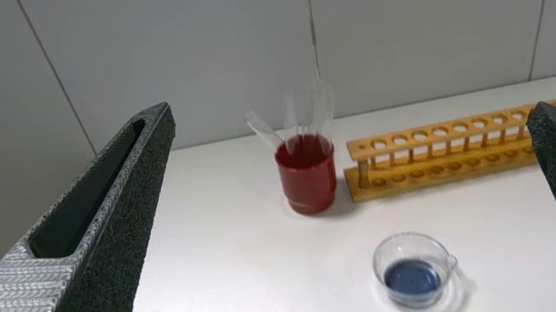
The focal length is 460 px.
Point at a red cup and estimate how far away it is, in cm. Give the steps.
Position in the image: (304, 164)
Opposite edges: (299, 136), (319, 212)
Size in the image = sqrt((319 - 299)^2 + (212 - 136)^2) = 79 px
Actual size: about 11.0 cm
Depth = focal length * actual size / size in the image = 460 * 11.0 / 79 = 64.1 cm
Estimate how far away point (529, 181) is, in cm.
63.9
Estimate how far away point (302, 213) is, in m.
0.645
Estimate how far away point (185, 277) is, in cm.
57.9
